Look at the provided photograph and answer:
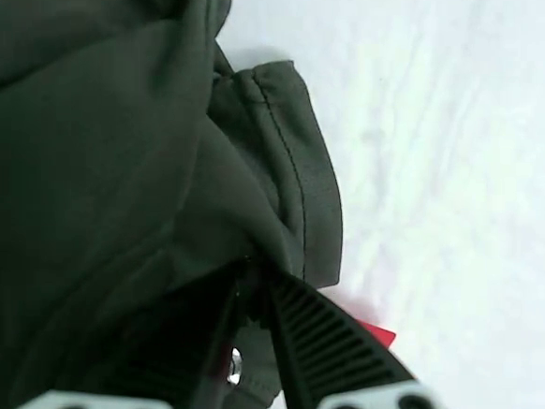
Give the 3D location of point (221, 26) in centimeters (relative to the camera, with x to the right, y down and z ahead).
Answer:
(-1.6, -5.6, 13.5)

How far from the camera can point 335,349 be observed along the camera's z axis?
0.092 meters

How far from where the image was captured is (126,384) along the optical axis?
8.1cm

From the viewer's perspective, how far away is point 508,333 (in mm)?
171

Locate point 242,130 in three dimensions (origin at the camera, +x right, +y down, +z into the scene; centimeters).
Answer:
(-1.0, -2.4, 13.6)

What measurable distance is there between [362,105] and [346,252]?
5.5 centimetres

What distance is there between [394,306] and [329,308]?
0.240 ft

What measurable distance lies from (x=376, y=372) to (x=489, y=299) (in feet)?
0.345

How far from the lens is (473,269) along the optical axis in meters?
0.162

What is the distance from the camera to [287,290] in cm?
11.5

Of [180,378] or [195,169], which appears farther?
[195,169]

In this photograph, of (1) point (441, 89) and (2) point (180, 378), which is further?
(1) point (441, 89)

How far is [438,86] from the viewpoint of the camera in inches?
5.54

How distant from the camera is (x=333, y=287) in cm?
16.6

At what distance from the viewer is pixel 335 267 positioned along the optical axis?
5.85 inches

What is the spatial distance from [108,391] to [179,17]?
0.104 meters

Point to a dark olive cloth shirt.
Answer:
(123, 173)
